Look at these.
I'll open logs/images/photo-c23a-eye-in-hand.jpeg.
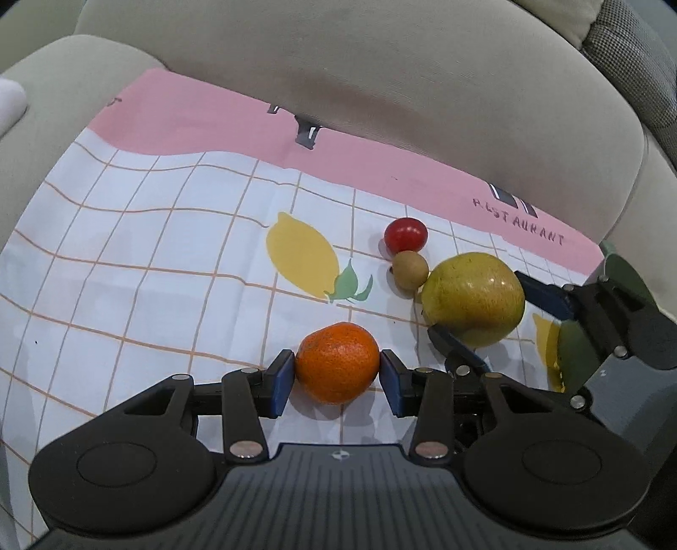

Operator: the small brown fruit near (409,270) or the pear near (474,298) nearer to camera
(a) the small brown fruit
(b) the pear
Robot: b
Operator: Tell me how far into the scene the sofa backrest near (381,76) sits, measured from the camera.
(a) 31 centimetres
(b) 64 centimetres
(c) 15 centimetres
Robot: a
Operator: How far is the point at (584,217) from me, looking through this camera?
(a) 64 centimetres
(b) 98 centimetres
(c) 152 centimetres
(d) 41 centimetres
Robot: d
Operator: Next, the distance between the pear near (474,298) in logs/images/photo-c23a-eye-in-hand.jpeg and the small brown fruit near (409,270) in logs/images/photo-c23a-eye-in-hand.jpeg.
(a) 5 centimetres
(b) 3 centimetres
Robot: a
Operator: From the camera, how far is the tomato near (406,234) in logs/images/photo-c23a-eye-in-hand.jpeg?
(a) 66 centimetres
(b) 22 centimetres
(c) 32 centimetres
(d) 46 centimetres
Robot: b
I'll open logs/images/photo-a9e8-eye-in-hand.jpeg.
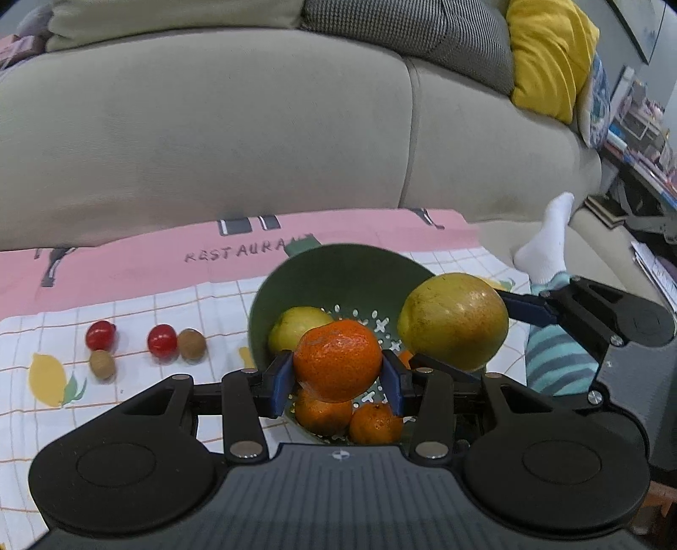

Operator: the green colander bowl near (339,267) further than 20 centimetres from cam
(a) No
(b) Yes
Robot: b
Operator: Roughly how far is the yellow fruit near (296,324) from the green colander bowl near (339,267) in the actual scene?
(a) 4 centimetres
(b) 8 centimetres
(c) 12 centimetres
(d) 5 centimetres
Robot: b
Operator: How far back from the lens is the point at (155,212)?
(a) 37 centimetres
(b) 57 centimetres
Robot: a
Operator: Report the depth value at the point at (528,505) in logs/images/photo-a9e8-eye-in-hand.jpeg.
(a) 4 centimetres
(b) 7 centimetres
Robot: a
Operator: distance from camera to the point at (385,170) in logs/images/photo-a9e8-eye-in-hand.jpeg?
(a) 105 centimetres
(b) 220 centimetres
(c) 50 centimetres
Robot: c
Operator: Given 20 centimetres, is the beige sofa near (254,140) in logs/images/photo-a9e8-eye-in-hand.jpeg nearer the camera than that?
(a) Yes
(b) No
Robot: b
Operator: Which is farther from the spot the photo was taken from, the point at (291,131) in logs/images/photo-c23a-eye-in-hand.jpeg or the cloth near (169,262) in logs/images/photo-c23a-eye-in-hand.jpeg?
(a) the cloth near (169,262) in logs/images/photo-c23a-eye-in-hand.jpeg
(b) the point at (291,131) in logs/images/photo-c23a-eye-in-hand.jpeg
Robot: b
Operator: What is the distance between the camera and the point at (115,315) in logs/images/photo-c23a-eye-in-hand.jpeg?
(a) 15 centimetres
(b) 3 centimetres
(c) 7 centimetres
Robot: a
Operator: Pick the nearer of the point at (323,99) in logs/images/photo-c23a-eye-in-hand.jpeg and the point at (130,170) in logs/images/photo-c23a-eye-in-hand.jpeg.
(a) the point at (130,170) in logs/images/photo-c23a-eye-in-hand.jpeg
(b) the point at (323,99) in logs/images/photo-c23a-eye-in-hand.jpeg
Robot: a
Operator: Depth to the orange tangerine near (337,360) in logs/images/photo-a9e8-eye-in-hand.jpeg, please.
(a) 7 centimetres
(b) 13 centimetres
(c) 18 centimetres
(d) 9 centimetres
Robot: b
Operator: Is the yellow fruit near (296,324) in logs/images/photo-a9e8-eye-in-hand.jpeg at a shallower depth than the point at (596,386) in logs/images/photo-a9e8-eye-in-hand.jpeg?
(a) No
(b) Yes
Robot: a
